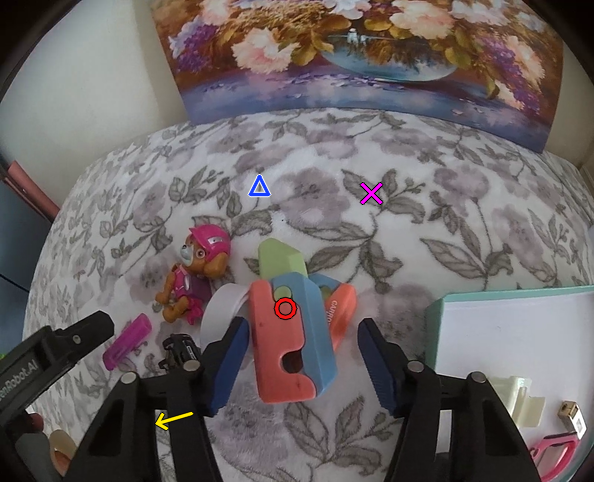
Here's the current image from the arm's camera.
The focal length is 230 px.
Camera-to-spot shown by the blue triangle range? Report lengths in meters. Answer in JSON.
{"result_m": 0.211}
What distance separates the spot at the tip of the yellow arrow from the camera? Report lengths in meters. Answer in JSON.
{"result_m": 0.130}
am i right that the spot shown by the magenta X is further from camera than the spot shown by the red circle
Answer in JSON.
{"result": true}
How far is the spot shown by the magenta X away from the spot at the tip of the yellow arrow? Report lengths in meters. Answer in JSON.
{"result_m": 0.280}
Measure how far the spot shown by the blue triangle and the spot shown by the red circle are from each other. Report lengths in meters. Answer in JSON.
{"result_m": 0.140}
